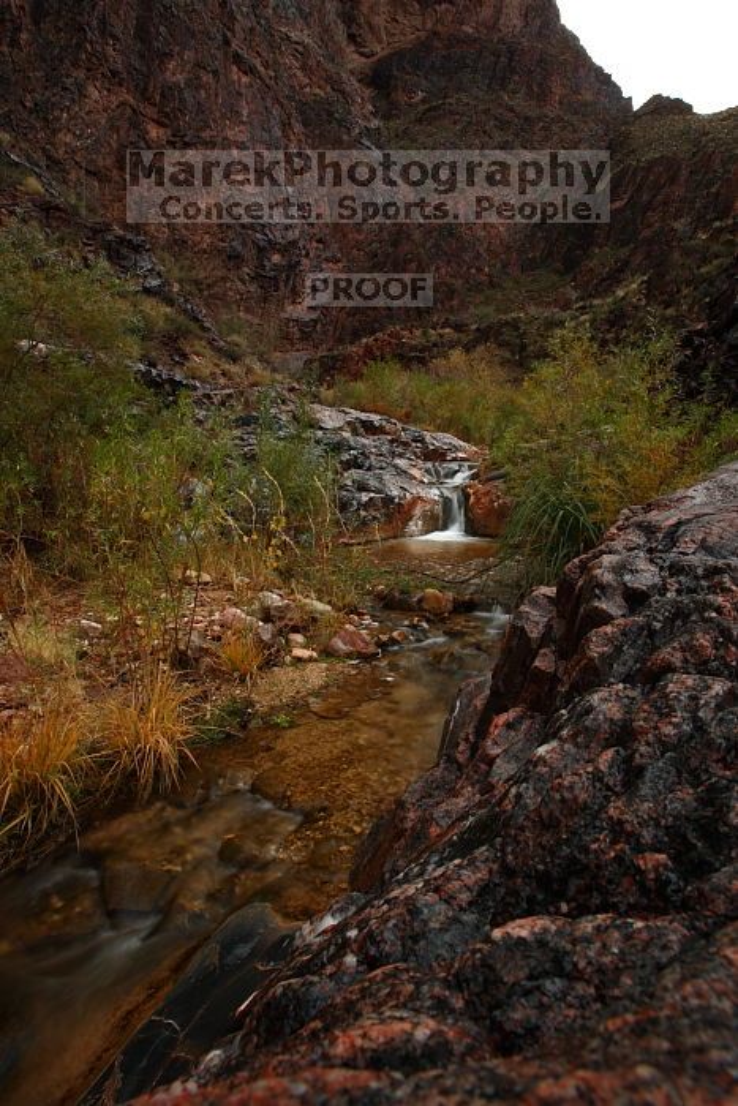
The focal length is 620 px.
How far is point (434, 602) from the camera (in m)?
4.783
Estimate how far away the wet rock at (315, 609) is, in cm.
428.5
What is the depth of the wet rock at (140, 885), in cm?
203.7
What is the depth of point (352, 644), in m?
3.963
